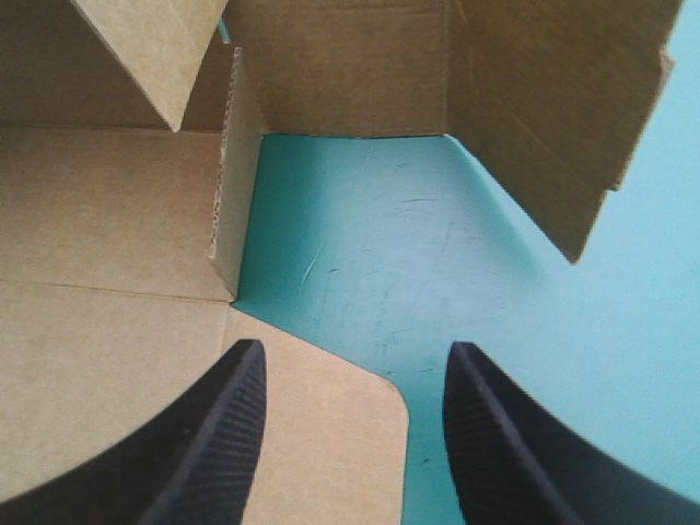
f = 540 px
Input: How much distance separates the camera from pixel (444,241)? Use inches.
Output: 10.7 in
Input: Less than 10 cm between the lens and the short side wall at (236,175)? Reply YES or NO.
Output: NO
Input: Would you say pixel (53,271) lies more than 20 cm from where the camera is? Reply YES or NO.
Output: YES
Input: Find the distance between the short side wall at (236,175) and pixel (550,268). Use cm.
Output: 15.9 cm
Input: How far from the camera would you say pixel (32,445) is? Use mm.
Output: 268 mm
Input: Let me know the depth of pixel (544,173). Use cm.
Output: 23.0 cm
